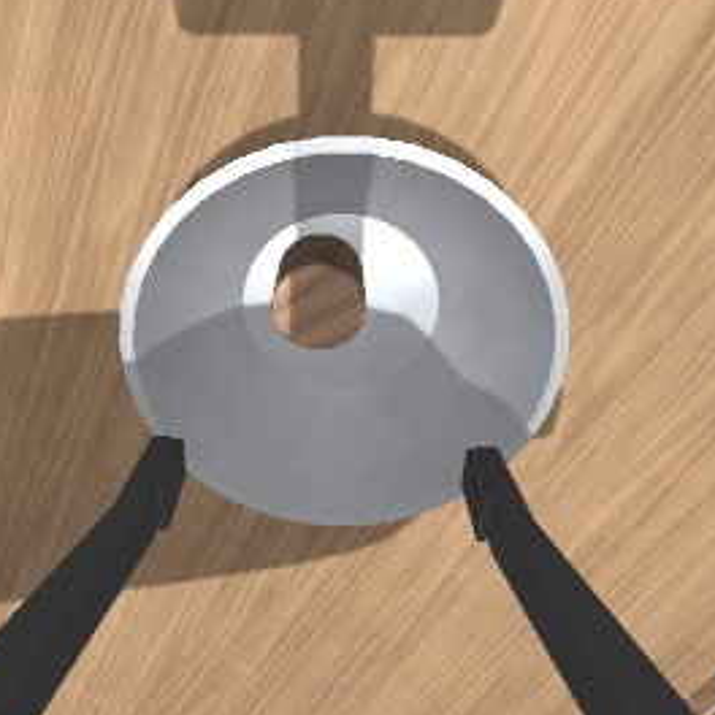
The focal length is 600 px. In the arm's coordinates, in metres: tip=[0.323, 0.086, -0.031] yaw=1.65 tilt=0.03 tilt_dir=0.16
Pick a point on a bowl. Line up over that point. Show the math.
Bowl: at (366, 399)
Going straight down, the gripper lands at: (325, 383)
Error right in the picture: about 0.013 m
Error up in the picture: about -0.004 m
Picture right, in the arm's axes = (cos(yaw), sin(yaw)) = (cos(1.65), sin(1.65)) = (-0.079, 0.997)
Picture up, in the arm's axes = (-sin(yaw), cos(yaw)) = (-0.997, -0.079)
Move = error right * picture right + error up * picture up = 0.013 * (-0.079, 0.997) + (-0.004) * (-0.997, -0.079) = (0.003, 0.013) m
Target = tip + move = (0.323, 0.086) + (0.003, 0.013) = (0.326, 0.099) m
Length of the move = sqrt(0.003^2 + 0.013^2) = 0.013 m
Already lined up (within 0.02 m)? 0.013 < 0.02, so yes
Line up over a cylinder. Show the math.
Cylinder: at (318, 293)
Going straight down, the gripper lands at: (325, 383)
Error right in the picture: about -0.002 m
Error up in the picture: about 0.038 m
Picture right, in the arm's axes = (cos(yaw), sin(yaw)) = (cos(1.65), sin(1.65)) = (-0.079, 0.997)
Picture up, in the arm's axes = (-sin(yaw), cos(yaw)) = (-0.997, -0.079)
Move = error right * picture right + error up * picture up = -0.002 * (-0.079, 0.997) + 0.038 * (-0.997, -0.079) = (-0.038, -0.005) m
Target = tip + move = (0.323, 0.086) + (-0.038, -0.005) = (0.285, 0.081) m
Length of the move = sqrt((-0.038)^2 + (-0.005)^2) = 0.038 m
Already lined up (within 0.02 m)? 0.038 >= 0.02, so no
